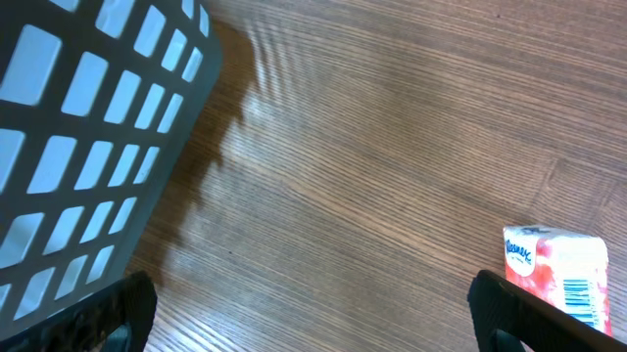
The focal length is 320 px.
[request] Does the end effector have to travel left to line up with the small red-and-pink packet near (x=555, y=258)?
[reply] no
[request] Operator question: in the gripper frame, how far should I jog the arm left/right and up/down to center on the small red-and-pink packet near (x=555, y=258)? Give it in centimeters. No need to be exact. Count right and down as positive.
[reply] (13, 4)
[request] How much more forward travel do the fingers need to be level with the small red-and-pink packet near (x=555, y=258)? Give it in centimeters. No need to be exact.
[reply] 6
